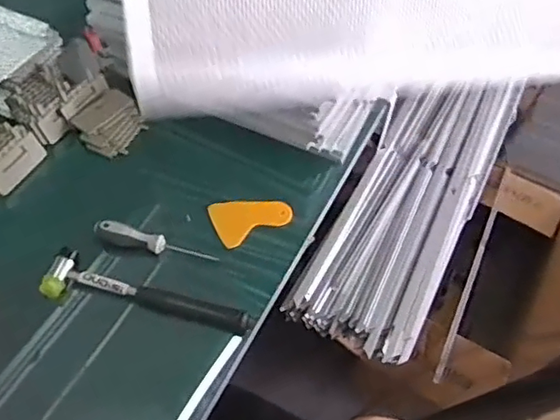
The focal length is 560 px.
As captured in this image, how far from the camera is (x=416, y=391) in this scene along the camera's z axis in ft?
3.190

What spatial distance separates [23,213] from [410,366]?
2.454ft

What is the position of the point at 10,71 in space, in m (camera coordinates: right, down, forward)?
(-0.367, -0.188, 0.786)

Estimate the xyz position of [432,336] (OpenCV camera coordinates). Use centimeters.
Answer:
(26.5, 21.9, 95.8)

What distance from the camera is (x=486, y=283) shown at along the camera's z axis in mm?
1146

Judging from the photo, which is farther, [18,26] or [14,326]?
[14,326]

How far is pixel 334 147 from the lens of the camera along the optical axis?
787 mm

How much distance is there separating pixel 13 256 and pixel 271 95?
1.953 ft

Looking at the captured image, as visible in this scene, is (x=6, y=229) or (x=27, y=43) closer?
(x=27, y=43)

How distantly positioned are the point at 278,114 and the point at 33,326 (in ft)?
2.125

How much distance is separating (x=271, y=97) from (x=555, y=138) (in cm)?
107.7

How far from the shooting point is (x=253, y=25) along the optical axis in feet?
2.329

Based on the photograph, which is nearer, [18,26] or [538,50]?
[538,50]

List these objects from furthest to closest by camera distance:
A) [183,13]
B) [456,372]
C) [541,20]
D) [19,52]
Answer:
[456,372], [19,52], [183,13], [541,20]

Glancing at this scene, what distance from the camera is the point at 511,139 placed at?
5.337 feet

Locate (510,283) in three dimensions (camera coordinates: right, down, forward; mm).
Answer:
(473, 153, 1137)

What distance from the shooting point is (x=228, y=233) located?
2.386ft

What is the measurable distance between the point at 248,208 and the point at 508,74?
35.0cm

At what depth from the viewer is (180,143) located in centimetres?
97.2

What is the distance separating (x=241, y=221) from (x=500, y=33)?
1.218 feet

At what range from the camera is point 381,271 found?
0.843 meters

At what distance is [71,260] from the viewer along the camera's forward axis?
67.5 centimetres

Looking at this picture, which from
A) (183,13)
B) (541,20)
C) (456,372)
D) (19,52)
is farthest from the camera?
(456,372)
